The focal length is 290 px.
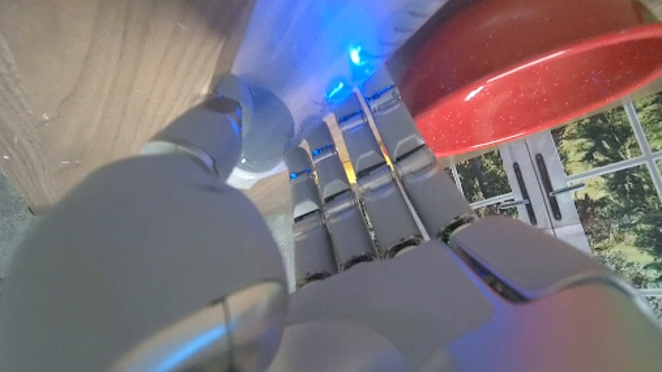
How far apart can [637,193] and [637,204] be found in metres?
0.016

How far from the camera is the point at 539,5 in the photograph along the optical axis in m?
0.119

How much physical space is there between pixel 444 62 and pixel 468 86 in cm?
1.9

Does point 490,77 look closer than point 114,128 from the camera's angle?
Yes

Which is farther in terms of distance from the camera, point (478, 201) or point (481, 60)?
point (478, 201)

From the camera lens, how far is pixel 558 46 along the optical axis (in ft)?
0.357

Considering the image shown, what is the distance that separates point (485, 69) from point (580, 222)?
0.571m

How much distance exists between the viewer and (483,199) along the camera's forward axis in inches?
25.74

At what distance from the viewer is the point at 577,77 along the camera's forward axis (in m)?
0.175

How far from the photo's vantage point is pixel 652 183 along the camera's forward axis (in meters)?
0.434

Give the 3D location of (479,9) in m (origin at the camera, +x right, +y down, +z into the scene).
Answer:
(0.070, -0.076, 0.133)

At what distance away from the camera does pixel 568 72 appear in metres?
0.178

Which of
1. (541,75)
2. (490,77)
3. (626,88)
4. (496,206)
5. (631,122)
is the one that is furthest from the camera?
(496,206)

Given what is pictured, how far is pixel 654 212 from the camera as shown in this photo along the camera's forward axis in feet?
1.423

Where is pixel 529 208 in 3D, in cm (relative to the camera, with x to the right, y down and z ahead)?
(41.4, 4.2, 57.7)

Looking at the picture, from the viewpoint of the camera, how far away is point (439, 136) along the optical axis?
238 mm

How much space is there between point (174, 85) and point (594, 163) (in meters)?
0.645

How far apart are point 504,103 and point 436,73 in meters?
0.118

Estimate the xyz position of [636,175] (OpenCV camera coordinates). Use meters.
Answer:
(0.506, -0.016, 0.447)

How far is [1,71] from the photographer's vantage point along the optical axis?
130 mm

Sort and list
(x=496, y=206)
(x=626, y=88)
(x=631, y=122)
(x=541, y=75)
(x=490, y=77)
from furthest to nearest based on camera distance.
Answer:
(x=496, y=206) → (x=631, y=122) → (x=541, y=75) → (x=626, y=88) → (x=490, y=77)

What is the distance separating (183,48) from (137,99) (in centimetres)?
4.9

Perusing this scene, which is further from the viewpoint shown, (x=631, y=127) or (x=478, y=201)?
(x=478, y=201)
